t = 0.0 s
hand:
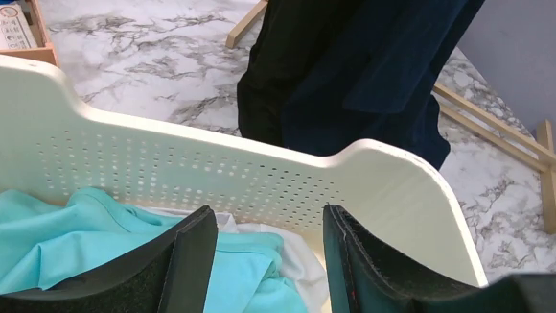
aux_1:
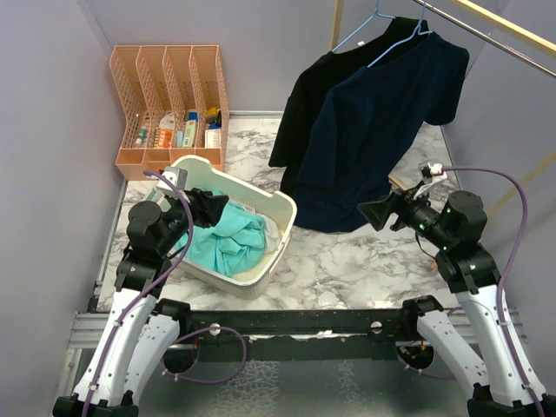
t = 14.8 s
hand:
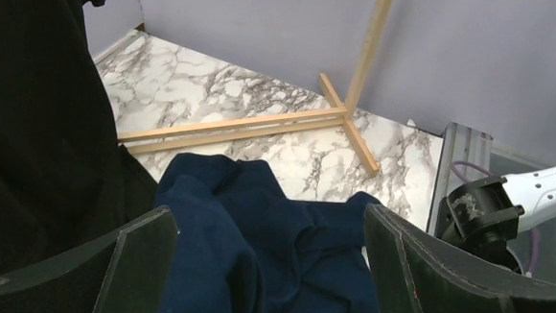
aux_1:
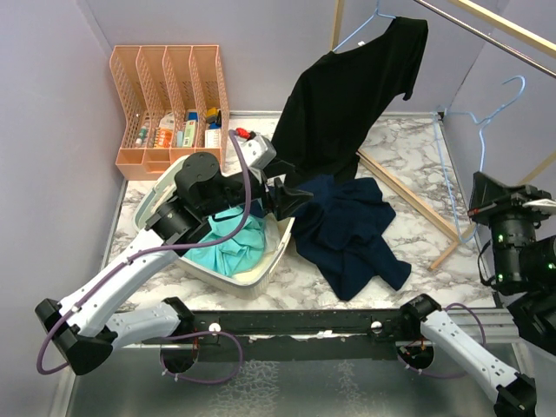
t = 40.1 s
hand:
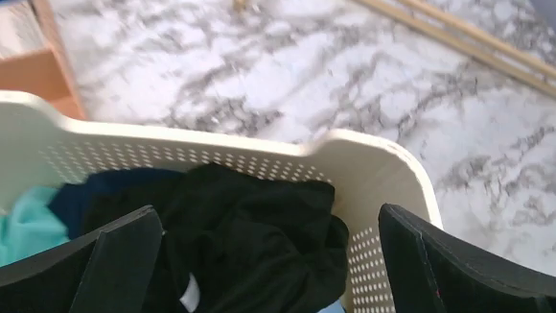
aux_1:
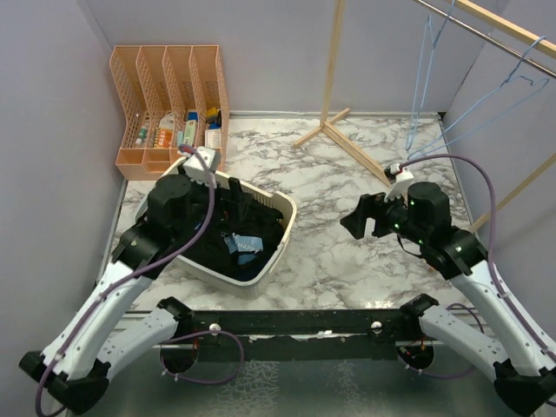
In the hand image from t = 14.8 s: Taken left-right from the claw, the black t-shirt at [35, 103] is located two hundred sixty-nine millimetres to the left.
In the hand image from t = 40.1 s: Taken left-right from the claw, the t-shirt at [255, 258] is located fourteen millimetres to the left.
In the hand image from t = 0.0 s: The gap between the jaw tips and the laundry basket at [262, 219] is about two hundred thirty-one millimetres.
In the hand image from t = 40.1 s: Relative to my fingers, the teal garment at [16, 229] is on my left.
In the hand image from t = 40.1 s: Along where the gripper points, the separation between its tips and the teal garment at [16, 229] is seventy-six millimetres.
